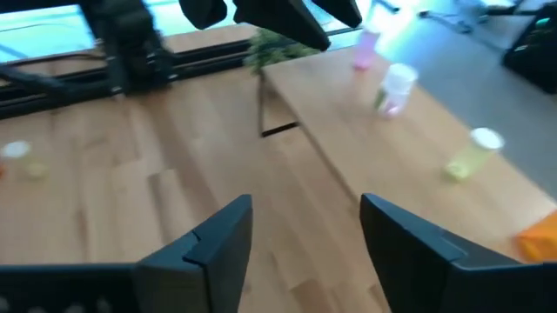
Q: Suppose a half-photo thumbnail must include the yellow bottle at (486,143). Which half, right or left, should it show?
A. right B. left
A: A.
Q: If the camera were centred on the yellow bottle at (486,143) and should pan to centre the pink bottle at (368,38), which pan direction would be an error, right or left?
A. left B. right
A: B.
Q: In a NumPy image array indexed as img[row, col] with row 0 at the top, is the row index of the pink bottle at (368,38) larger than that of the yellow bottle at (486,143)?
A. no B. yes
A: A.
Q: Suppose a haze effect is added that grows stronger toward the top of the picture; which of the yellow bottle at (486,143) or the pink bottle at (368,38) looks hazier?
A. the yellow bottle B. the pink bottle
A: B.
